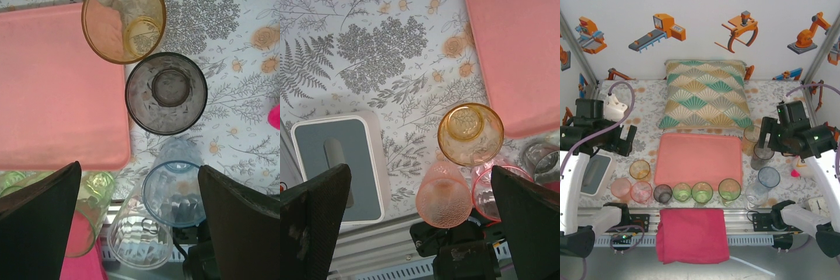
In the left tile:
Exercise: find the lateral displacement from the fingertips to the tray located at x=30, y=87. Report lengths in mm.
Left by 194 millimetres.

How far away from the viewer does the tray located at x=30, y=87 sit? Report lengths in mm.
397 millimetres.

